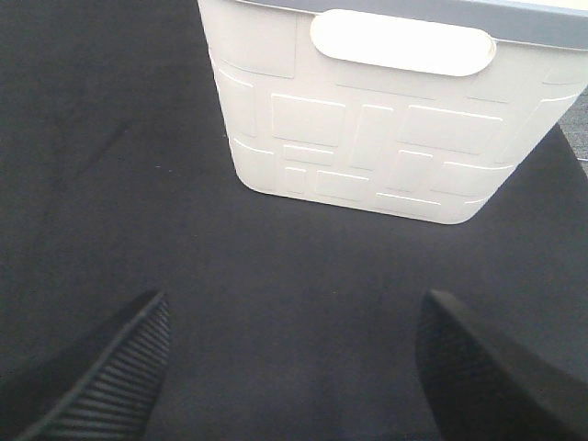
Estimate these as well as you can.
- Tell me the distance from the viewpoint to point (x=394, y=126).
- 11.4 inches
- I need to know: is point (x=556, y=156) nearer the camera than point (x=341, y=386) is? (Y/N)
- N
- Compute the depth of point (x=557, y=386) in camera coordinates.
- 3.0 inches
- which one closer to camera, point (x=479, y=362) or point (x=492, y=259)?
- point (x=479, y=362)
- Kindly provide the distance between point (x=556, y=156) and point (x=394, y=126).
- 9.2 inches
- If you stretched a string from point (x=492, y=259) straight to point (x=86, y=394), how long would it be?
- 13.9 inches
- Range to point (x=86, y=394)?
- 2.9 inches
